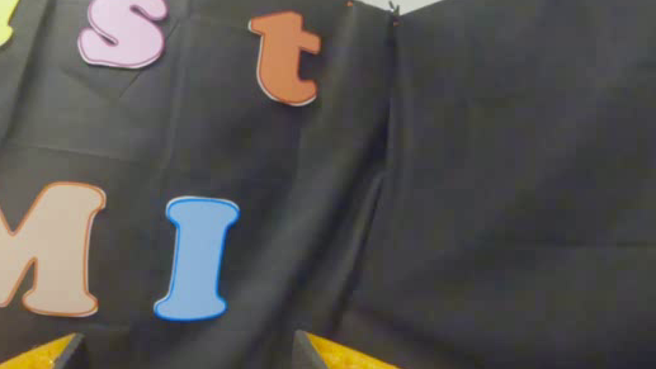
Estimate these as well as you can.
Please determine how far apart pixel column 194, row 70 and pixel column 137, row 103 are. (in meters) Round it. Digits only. 0.17
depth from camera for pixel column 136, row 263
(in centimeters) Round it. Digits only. 75
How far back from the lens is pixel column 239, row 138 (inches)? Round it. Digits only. 36
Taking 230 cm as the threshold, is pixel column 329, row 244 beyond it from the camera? No.
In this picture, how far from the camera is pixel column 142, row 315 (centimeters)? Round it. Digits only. 75
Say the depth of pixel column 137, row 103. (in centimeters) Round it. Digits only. 79
